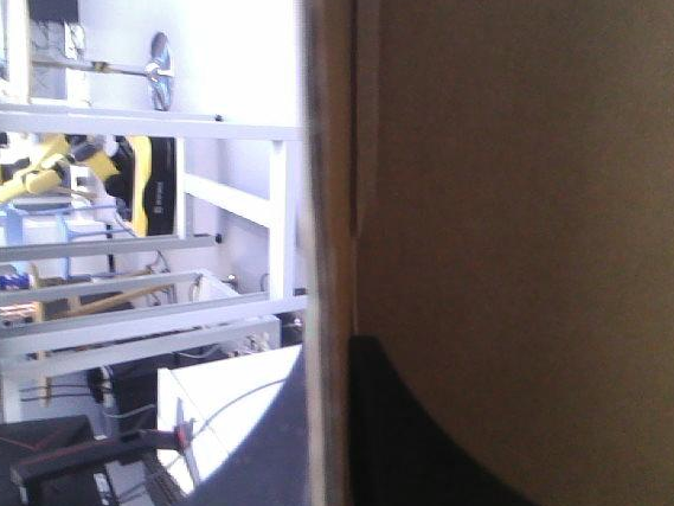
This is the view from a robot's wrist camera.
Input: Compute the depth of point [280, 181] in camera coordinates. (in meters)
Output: It's about 1.619 m away.
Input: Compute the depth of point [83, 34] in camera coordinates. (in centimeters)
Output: About 355.2 cm.
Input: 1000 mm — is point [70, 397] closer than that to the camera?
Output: nope
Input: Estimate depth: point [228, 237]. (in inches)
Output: Maybe 85.4 in.
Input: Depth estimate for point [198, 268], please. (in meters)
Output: That's 2.400 m.
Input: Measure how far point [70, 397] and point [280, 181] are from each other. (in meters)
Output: I'd say 0.929 m.
